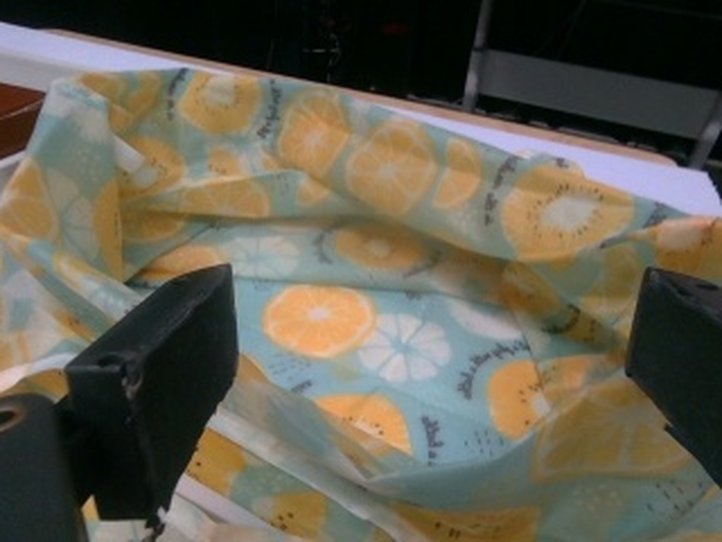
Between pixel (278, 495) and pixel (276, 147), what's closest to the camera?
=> pixel (278, 495)
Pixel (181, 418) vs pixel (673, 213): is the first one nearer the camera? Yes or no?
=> yes
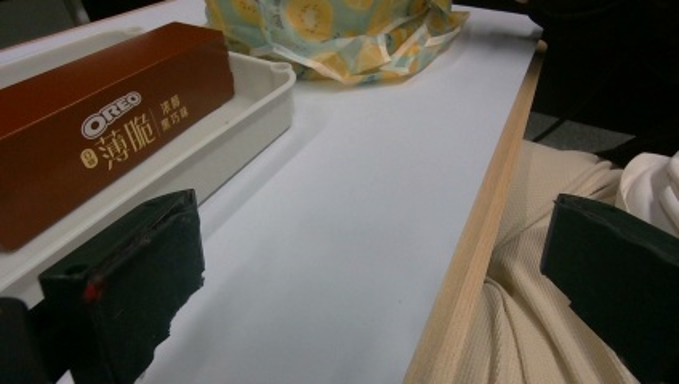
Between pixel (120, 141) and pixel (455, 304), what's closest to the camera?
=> pixel (455, 304)
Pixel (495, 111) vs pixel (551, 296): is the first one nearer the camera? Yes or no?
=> no
